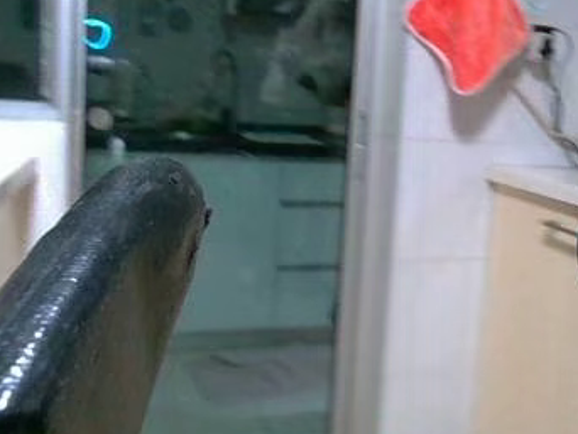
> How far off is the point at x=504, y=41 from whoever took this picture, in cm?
123.0 centimeters
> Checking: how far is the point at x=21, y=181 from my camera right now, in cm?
105.4 centimeters
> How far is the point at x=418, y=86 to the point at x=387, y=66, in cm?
8.5 centimeters
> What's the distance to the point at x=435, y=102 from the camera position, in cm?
129.1 centimeters
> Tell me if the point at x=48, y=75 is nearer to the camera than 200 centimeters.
Yes
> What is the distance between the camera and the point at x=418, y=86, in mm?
1280 millimeters
